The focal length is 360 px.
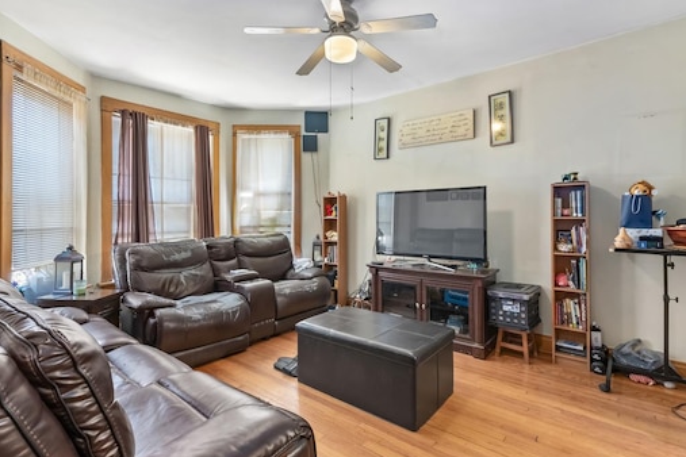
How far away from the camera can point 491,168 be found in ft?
11.6

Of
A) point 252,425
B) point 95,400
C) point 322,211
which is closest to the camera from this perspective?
point 95,400

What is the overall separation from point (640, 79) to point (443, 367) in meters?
2.65

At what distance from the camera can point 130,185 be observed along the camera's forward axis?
3.88 metres

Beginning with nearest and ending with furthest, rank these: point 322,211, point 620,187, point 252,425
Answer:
point 252,425 → point 620,187 → point 322,211

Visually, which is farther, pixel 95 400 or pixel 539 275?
pixel 539 275

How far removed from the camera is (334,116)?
483 cm

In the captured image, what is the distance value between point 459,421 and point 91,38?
12.7 feet

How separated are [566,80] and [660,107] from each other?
2.31 feet

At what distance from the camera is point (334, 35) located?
7.21ft

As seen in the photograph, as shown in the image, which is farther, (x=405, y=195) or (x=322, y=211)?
(x=322, y=211)

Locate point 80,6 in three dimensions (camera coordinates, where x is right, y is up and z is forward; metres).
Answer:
(-1.78, 1.51, 2.39)

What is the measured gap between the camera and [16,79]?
2.71 m

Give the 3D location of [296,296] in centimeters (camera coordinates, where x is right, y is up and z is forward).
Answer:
(-47, -69, 375)

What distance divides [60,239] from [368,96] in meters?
3.51

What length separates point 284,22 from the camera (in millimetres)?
2591

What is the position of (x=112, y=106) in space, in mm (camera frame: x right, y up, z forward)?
(-2433, 1303, 3777)

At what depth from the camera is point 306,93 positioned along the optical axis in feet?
13.8

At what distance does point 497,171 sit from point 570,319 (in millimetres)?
1443

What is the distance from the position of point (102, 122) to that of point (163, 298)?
2058 millimetres

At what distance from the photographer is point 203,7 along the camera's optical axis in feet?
7.83

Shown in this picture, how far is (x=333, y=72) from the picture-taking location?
3.54 m

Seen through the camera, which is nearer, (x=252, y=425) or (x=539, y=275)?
(x=252, y=425)
